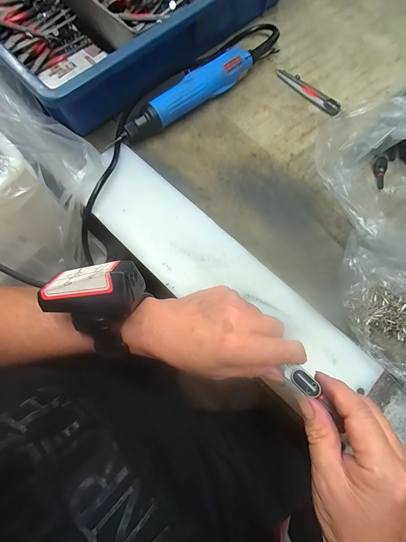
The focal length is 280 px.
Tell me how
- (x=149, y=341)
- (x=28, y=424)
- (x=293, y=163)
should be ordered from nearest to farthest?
(x=28, y=424) → (x=149, y=341) → (x=293, y=163)

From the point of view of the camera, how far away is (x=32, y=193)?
285 mm

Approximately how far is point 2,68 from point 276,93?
1.220 feet

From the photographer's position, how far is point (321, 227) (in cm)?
34.5

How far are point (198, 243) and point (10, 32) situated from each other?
39.2 centimetres

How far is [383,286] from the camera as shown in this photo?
0.305 meters

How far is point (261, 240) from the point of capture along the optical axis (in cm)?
33.8

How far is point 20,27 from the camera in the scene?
1.242 feet

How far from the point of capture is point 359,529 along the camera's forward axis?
0.163 m

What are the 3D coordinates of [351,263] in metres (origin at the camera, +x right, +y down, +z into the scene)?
(0.155, -0.008, 0.293)

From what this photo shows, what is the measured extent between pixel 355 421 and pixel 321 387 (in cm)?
3.2

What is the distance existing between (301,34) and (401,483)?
1.829 ft

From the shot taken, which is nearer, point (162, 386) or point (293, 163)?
point (162, 386)

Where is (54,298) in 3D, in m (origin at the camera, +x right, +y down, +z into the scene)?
(-0.104, 0.019, 0.197)

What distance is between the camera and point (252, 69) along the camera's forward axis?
0.408 meters

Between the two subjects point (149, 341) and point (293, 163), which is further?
point (293, 163)

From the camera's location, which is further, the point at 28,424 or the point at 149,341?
the point at 149,341

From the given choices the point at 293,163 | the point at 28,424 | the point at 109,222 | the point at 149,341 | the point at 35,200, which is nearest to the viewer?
the point at 28,424

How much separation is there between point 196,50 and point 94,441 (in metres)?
0.487

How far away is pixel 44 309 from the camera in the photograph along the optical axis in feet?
0.665

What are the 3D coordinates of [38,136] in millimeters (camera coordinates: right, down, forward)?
(-205, -167, 349)

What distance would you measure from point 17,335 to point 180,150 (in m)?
0.280

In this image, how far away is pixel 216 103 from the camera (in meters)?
0.398
